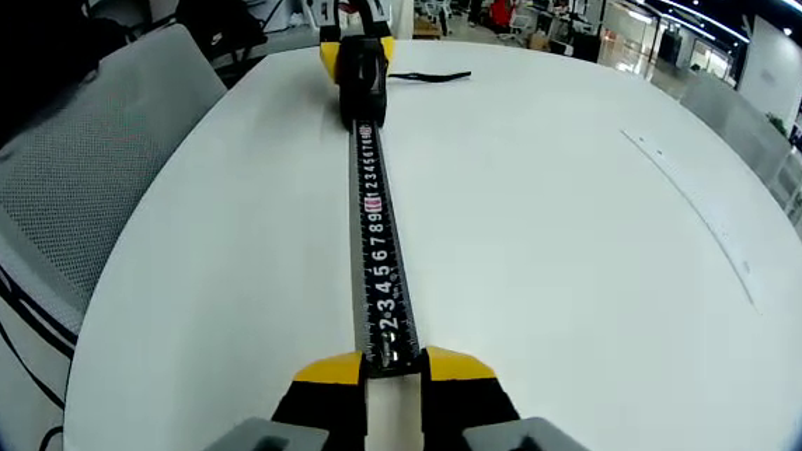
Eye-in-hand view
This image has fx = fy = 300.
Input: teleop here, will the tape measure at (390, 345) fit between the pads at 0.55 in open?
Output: no
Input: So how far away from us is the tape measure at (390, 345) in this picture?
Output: 4.6 in
